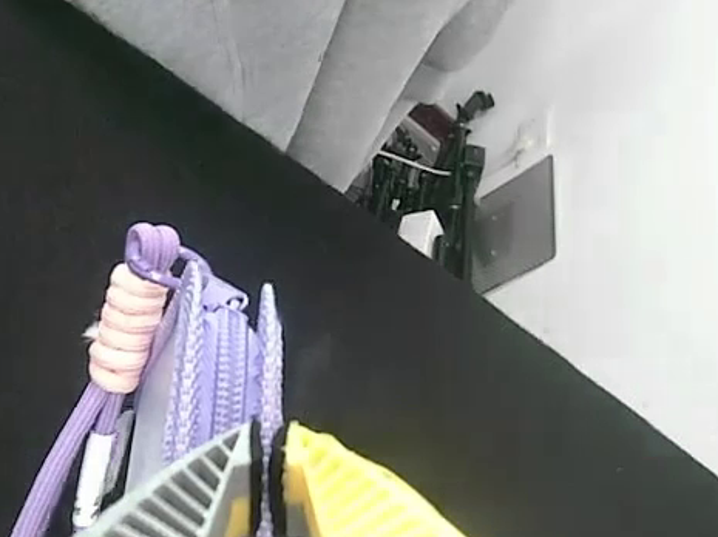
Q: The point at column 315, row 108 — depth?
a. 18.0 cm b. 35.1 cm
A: b
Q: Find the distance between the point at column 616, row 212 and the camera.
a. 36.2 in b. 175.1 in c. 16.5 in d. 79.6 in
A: a
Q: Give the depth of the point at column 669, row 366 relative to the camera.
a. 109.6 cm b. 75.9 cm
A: b
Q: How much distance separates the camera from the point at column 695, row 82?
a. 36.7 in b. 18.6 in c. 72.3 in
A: a
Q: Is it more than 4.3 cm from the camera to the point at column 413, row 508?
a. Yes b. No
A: a
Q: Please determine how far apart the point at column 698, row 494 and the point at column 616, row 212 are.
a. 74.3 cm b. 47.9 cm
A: b
